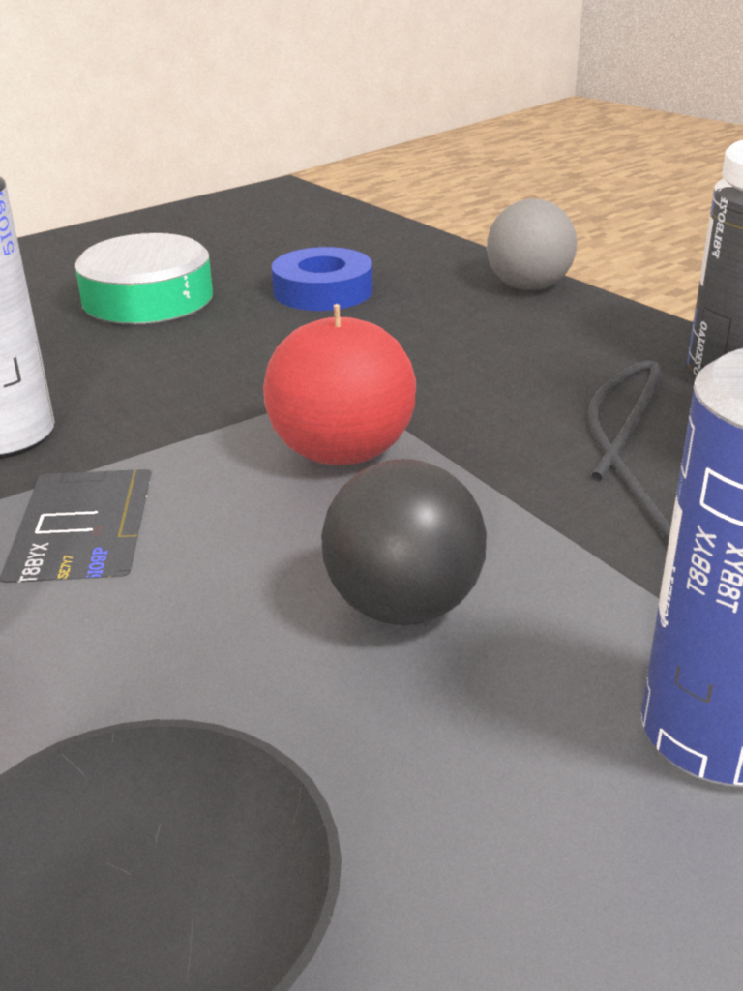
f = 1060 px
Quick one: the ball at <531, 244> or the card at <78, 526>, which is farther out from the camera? The ball is more distant.
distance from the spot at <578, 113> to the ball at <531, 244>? Roughly 3.442 m.
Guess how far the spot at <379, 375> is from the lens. Approximately 0.477 m.
